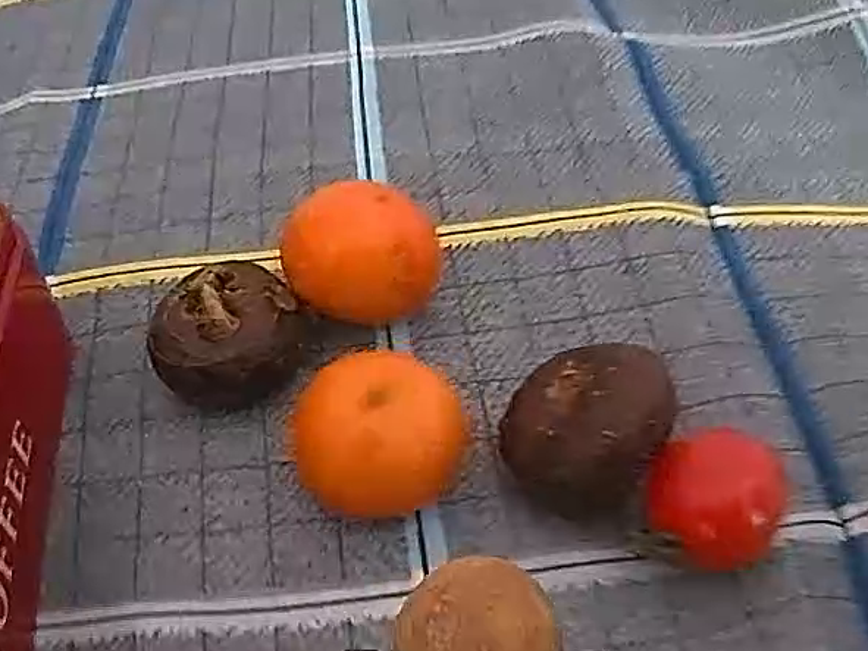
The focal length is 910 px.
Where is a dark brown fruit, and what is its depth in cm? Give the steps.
Pixel: (228, 335)
Endpoints: (173, 390), (283, 281)
Apparent span = √((283 − 173)² + (390 − 281)²) = 155 px
Real span ≈ 3.8 cm
Distance from the camera = focal length × real span ÷ apparent span = 910 × 3.8 ÷ 155 = 22.3 cm
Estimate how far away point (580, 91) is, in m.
0.31
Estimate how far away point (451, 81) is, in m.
0.31
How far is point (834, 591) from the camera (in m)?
0.20
